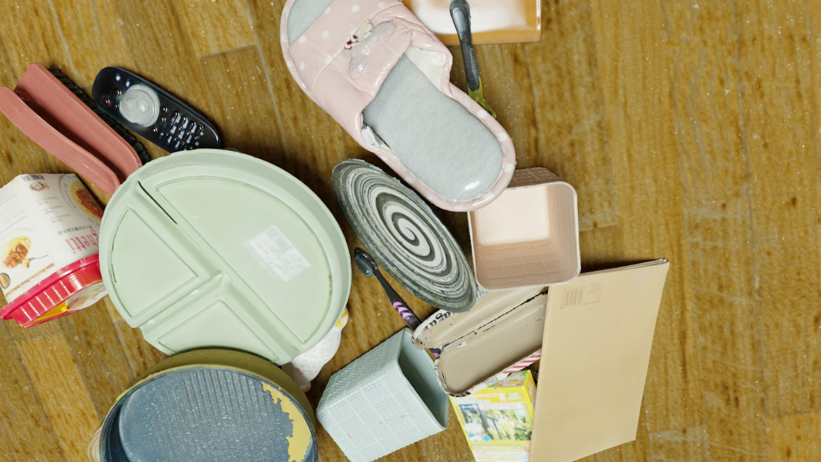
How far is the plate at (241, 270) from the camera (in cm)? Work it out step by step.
Opposite edges: (100, 260), (351, 260)
Actual size ~ 22.7 cm
Size in the image = 351 - 100 = 251 px
Focal length ~ 590 px
Distance from the camera = focal length * actual size / size in the image = 590 * 22.7 / 251 = 53.4 cm
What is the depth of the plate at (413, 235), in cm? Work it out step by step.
Opposite edges: (342, 161), (464, 311)
Actual size ~ 17.9 cm
Size in the image = sqrt((464 - 342)**2 + (311 - 161)**2) = 193 px
Distance from the camera = focal length * actual size / size in the image = 590 * 17.9 / 193 = 54.7 cm
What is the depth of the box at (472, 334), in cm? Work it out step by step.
Opposite edges: (415, 345), (546, 295)
Actual size ~ 14.2 cm
Size in the image = sqrt((546 - 415)**2 + (345 - 295)**2) = 140 px
Distance from the camera = focal length * actual size / size in the image = 590 * 14.2 / 140 = 59.8 cm
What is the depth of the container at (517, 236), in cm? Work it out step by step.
Opposite edges: (524, 168), (524, 287)
Actual size ~ 11.0 cm
Size in the image = 287 - 168 = 119 px
Distance from the camera = focal length * actual size / size in the image = 590 * 11.0 / 119 = 54.5 cm
